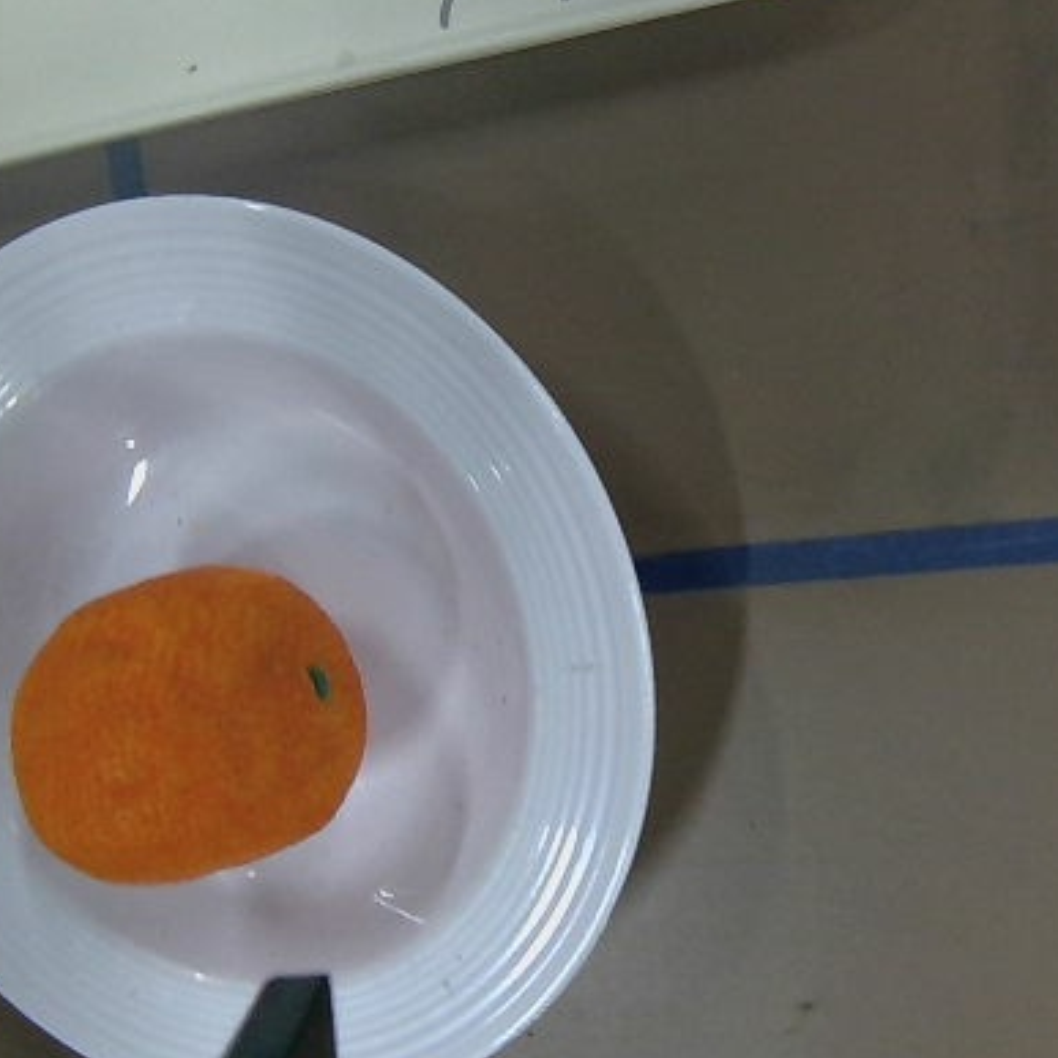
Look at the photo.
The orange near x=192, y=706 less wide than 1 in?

No

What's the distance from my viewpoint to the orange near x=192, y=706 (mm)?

268 mm.

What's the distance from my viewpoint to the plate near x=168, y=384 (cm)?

About 30.8 cm.

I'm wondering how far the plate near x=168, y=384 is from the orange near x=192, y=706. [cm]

Around 8.5 cm.

